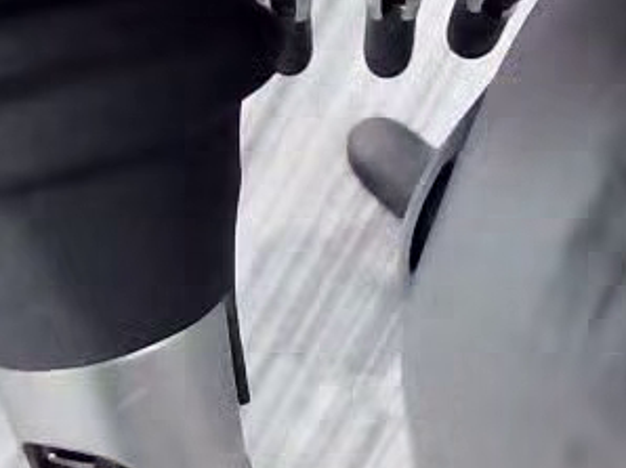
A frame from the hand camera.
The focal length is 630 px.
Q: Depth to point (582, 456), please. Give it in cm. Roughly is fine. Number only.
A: 11
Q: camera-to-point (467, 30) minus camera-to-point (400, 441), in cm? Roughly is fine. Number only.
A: -37
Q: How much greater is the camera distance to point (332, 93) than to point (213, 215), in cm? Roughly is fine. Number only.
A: 52
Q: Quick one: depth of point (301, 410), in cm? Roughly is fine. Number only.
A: 56
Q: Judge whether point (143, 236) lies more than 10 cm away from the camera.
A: no
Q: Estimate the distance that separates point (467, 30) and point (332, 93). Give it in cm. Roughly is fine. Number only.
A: 42
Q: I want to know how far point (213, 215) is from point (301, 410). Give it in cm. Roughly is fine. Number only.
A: 52
